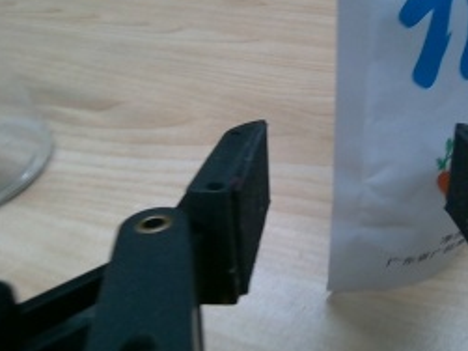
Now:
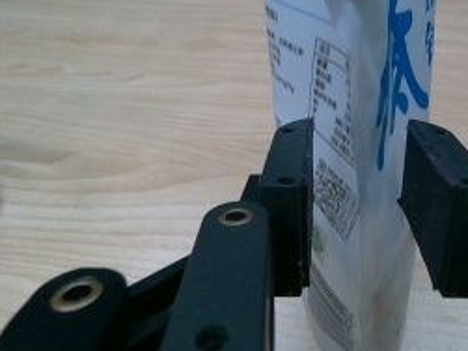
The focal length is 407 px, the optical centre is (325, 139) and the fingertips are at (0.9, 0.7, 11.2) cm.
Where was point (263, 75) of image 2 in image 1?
[311, 37]
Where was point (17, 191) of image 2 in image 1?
[69, 137]
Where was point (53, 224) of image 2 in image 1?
[110, 173]
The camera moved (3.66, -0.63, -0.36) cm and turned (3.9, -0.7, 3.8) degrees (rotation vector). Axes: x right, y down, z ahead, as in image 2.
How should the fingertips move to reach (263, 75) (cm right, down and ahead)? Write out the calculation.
In image 1: (311, 37)
Lens distortion: small
With the camera's turn undone = (311, 37) rotated by (-3.9, 0.7, -3.8) degrees = (310, 67)
Disparity in x = 310 - 263 = 47 px
Pixels from centre = 310 - 325 = -15 px
Depth = (focal length × move right - pixels from centre × move ahead) / disparity = (407 × 3.66 - (-15) × (-0.36)) / 47 = (1489.62 - 5.4) / 47 = 1484.22 / 47 = 31.6 cm
Right of the camera = (x - centre x) × depth / focal length = (263 - 325) × 31.6 / 407 = -4.8 cm
Down from the camera = (y - centre y) × depth / focal length = (75 - 139) × 31.6 / 407 = -5.0 cm
From the fingertips = (right, down, depth) - fingertips = (-4.8, -5.0, 31.6) - (0.9, 0.7, 11.2) = (-5.7, -5.7, 20.4) cm
Would closing now pinch that exact spot? no
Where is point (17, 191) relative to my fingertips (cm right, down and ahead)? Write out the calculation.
In image 1: (69, 137)
Lens distortion: small
With the camera's turn undone = (69, 137) rotated by (-3.9, 0.7, -3.8) degrees = (76, 181)
Disparity in x = 76 - 17 = 59 px
Pixels from centre = 76 - 325 = -249 px
Depth = (focal length × move right - pixels from centre × move ahead) / disparity = (407 × 3.66 - (-249) × (-0.36)) / 59 = (1489.62 - 89.64) / 59 = 1399.98 / 59 = 23.7 cm
Right of the camera ≈ -18.1 cm
Down from the camera ≈ 3.0 cm
From the fingertips = (right, down, depth) - fingertips = (-18.1, 3.0, 23.7) - (0.9, 0.7, 11.2) = (-19.0, 2.3, 12.5) cm
Would closing now pinch that exact spot? no
